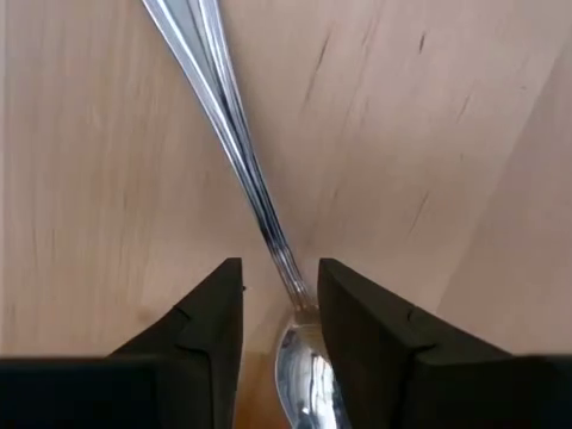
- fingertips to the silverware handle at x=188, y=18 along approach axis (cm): 1.7
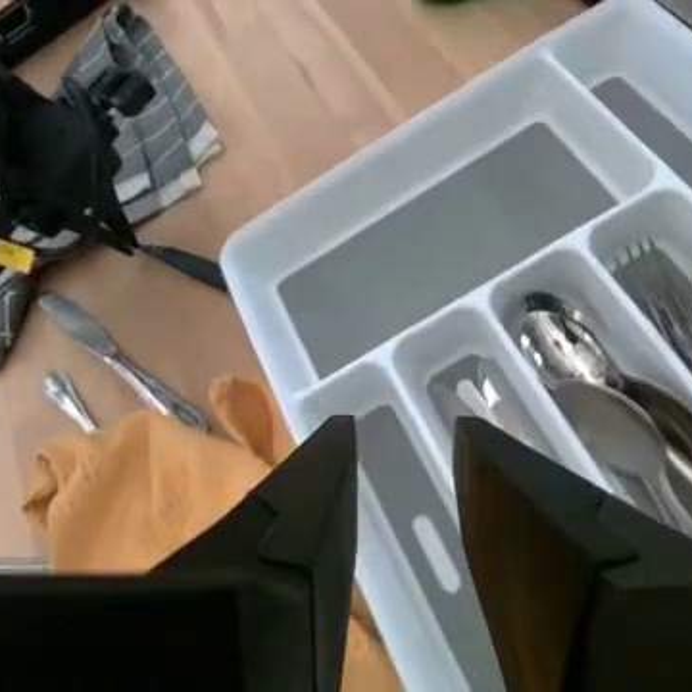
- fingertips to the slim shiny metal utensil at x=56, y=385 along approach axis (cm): 33.3
